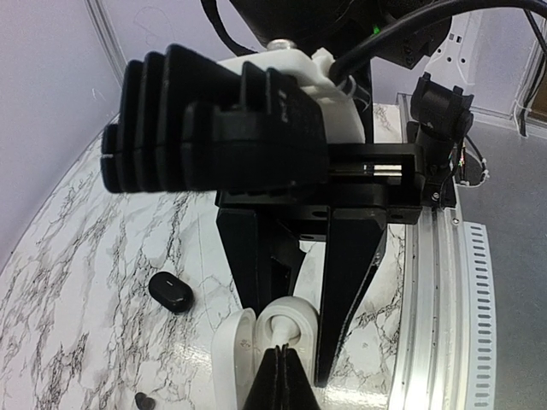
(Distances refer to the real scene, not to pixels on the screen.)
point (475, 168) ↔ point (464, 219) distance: 122 mm
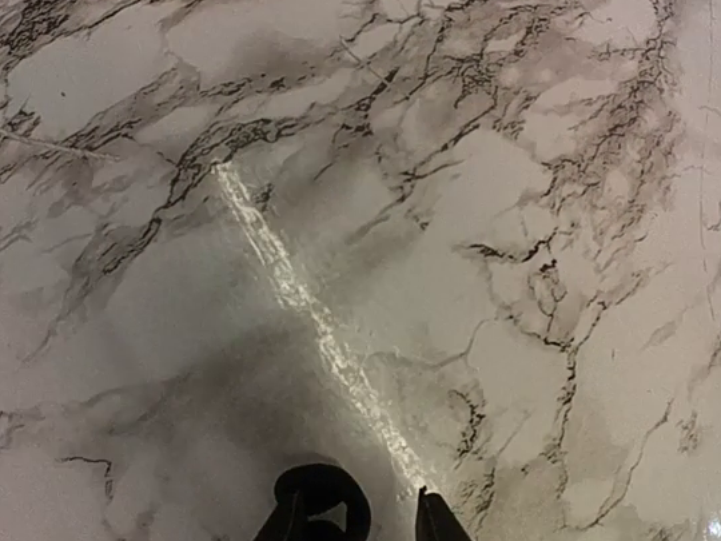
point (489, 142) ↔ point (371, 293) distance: 60 mm
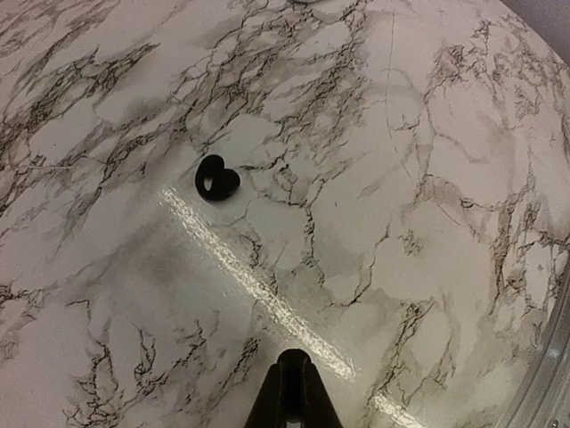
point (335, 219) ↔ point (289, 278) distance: 43 mm
